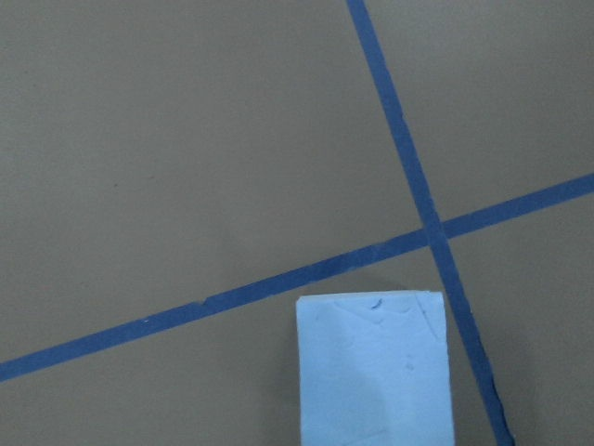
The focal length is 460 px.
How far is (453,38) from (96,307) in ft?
0.83

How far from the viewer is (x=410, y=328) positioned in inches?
7.51

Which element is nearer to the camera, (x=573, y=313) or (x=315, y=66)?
(x=573, y=313)

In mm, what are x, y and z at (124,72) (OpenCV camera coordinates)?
(-125, -88, 265)

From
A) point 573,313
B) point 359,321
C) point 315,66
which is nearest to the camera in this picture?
point 359,321

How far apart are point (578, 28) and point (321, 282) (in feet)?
0.67

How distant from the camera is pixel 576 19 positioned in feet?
0.84

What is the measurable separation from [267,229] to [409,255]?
7.9 centimetres

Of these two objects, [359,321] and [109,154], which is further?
[109,154]

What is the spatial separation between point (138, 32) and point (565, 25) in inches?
9.76

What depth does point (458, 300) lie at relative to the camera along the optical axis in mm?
242

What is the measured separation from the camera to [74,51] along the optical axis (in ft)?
0.88

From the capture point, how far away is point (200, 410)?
24.5 centimetres

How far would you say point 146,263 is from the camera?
0.835ft

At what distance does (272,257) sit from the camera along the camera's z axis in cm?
25.0

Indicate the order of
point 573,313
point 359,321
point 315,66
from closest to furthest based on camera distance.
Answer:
point 359,321, point 573,313, point 315,66

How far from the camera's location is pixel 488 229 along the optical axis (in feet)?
0.81

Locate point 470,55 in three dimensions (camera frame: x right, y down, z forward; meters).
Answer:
(0.076, -0.095, 0.258)

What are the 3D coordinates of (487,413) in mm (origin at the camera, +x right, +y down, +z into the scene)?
(78, 100, 236)

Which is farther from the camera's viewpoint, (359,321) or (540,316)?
(540,316)

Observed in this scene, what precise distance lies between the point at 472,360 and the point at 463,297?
33 mm

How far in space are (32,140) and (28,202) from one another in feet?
0.12

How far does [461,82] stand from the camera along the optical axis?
10.10 inches
